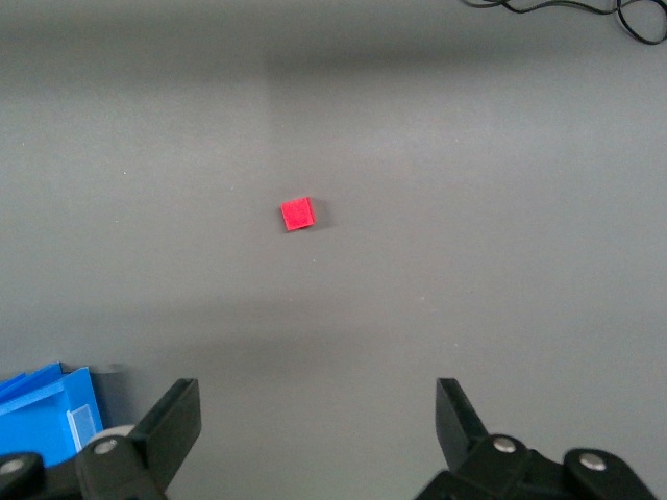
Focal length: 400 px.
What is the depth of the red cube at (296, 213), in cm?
56.6
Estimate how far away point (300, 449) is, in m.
0.613
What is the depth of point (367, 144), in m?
0.549
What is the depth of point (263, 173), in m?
0.558
